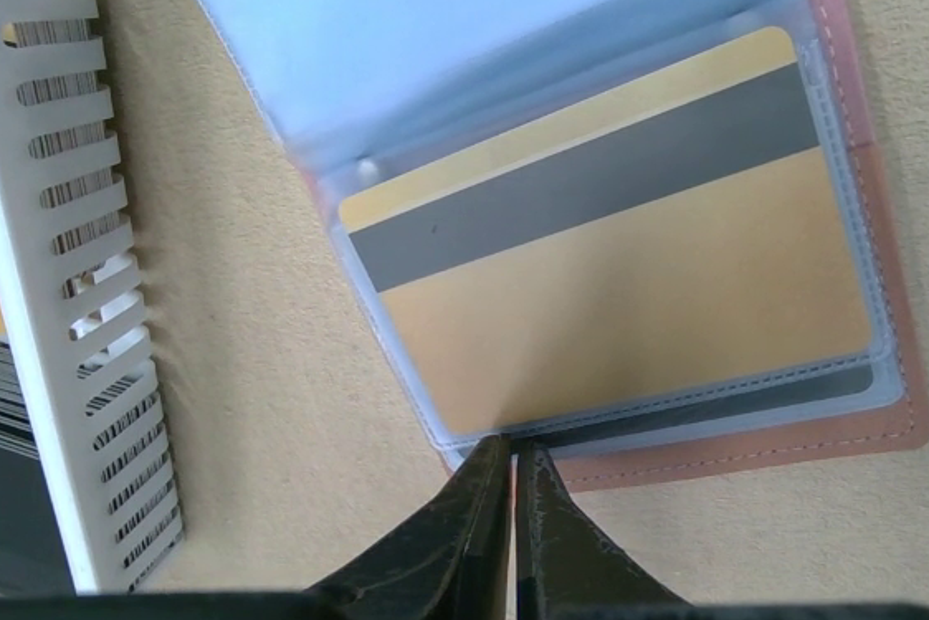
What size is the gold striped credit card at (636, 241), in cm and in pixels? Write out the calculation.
Real span ≈ 8.5 cm
Opposite edges: (388, 314), (832, 184)
Span in pixels = sqrt((832 - 388)^2 + (314 - 184)^2) = 463 px
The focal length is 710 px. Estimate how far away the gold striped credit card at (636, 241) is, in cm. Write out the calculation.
Distance from the camera = focal length * real span / span in pixels = 710 * 8.5 / 463 = 13.0 cm
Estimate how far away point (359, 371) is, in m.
0.17
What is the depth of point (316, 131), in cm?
13.3
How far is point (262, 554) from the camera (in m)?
0.20
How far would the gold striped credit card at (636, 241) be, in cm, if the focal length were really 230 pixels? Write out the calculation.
Distance from the camera = focal length * real span / span in pixels = 230 * 8.5 / 463 = 4.2 cm
